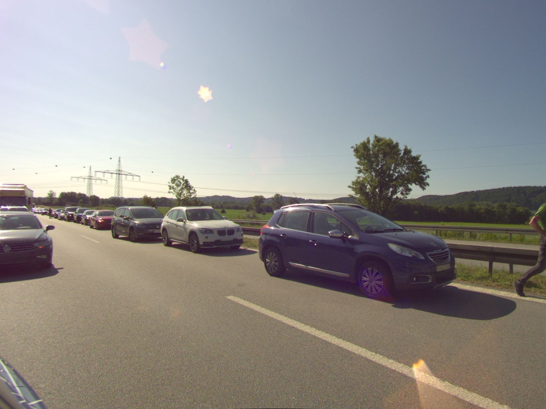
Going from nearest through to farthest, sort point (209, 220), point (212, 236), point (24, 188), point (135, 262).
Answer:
point (135, 262) < point (212, 236) < point (209, 220) < point (24, 188)

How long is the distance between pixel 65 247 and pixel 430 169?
85.7ft

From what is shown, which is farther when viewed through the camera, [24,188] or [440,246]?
[24,188]

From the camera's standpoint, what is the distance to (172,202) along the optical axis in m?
70.0

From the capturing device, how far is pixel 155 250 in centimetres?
1235

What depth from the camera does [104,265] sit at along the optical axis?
9140 mm

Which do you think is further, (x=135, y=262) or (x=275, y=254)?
(x=135, y=262)

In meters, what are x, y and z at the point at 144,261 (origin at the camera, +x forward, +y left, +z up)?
(9.66, 3.60, -1.58)

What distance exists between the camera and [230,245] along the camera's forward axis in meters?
11.4

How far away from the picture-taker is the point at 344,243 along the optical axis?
5.93 m

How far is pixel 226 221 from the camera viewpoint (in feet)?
41.4

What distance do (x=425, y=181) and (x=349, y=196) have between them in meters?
6.40

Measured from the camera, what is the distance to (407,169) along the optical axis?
29.1 meters

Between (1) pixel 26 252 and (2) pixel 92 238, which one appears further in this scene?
(2) pixel 92 238

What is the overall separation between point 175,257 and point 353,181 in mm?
22016

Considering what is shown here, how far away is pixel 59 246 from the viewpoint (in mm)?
14006

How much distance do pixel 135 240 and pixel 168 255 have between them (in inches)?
221

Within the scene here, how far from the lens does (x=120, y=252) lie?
12.0 meters

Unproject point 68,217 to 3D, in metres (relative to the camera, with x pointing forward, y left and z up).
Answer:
(42.45, 25.26, -1.58)

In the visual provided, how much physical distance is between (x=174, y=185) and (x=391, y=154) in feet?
165

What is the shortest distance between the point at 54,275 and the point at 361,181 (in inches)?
971

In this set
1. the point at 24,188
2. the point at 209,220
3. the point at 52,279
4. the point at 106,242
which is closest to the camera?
the point at 52,279

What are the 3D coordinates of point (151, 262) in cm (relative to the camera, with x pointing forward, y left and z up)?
(963, 340, -159)
